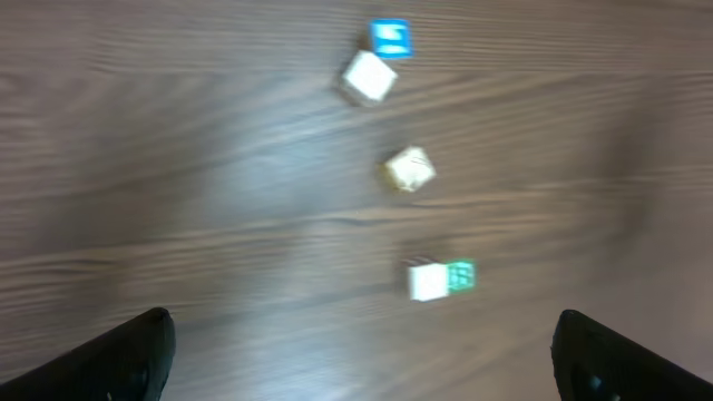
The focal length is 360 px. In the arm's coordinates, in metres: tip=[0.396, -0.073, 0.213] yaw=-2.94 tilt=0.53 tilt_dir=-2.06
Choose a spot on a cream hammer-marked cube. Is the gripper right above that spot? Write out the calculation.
Cream hammer-marked cube: at (409, 167)
Where the gripper would land: (263, 227)
Gap right in the picture ≈ 0.118 m
Gap up in the picture ≈ 0.051 m
Picture right, in the arm's axes = (cos(yaw), sin(yaw)) = (cos(-2.94), sin(-2.94)) = (-0.980, -0.200)
Picture up, in the arm's axes = (-sin(yaw), cos(yaw)) = (0.200, -0.980)
Move = gap right × picture right + gap up × picture up = 0.118 × (-0.980, -0.200) + 0.051 × (0.200, -0.980) = (-0.105, -0.074) m
New position = tip + move = (0.396, -0.073) + (-0.105, -0.074) = (0.291, -0.147) m
Distance to move = √((-0.105)² + (-0.074)²) = 0.128 m
Lined up (within 0.02 m)? 0.128 ≥ 0.02, so no
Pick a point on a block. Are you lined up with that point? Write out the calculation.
Block: at (370, 77)
Where the gripper would land: (263, 227)
Gap right in the picture ≈ 0.081 m
Gap up in the picture ≈ 0.122 m
Picture right, in the arm's axes = (cos(yaw), sin(yaw)) = (cos(-2.94), sin(-2.94)) = (-0.980, -0.200)
Picture up, in the arm's axes = (-sin(yaw), cos(yaw)) = (0.200, -0.980)
Move = gap right × picture right + gap up × picture up = 0.081 × (-0.980, -0.200) + 0.122 × (0.200, -0.980) = (-0.055, -0.136) m
New position = tip + move = (0.396, -0.073) + (-0.055, -0.136) = (0.341, -0.209) m
Distance to move = √((-0.055)² + (-0.136)²) = 0.147 m
Lined up (within 0.02 m)? 0.147 ≥ 0.02, so no
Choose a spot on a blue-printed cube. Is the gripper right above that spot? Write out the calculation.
Blue-printed cube: at (390, 32)
Where the gripper would land: (263, 227)
Gap right in the picture ≈ 0.097 m
Gap up in the picture ≈ 0.160 m
Picture right, in the arm's axes = (cos(yaw), sin(yaw)) = (cos(-2.94), sin(-2.94)) = (-0.980, -0.200)
Picture up, in the arm's axes = (-sin(yaw), cos(yaw)) = (0.200, -0.980)
Move = gap right × picture right + gap up × picture up = 0.097 × (-0.980, -0.200) + 0.160 × (0.200, -0.980) = (-0.063, -0.176) m
New position = tip + move = (0.396, -0.073) + (-0.063, -0.176) = (0.333, -0.249) m
Distance to move = √((-0.063)² + (-0.176)²) = 0.187 m
Lined up (within 0.02 m)? 0.187 ≥ 0.02, so no
